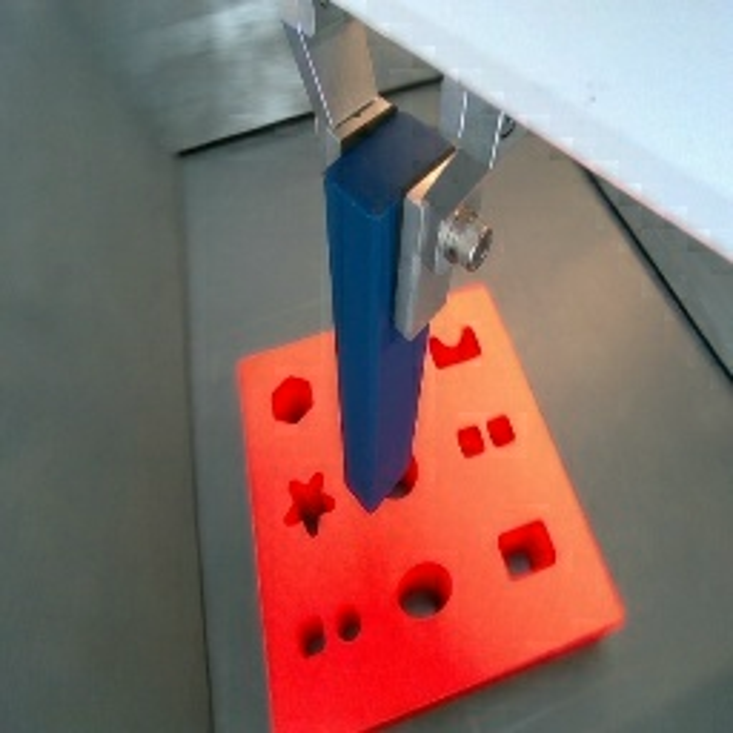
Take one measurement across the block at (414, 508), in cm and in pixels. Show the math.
True span ≈ 22.8 cm
Edge pixels: (259, 560), (561, 460)
Span in the image = √((561 − 259)² + (560 − 460)²) = 318 px
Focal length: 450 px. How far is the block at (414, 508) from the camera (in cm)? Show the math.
Depth = focal length × true span / span in the image = 450 × 22.8 / 318 = 32.3 cm
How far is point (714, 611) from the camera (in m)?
0.330
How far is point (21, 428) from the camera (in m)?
0.306
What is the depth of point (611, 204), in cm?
52.3
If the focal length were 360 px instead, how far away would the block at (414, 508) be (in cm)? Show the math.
Depth = focal length × true span / span in the image = 360 × 22.8 / 318 = 25.8 cm
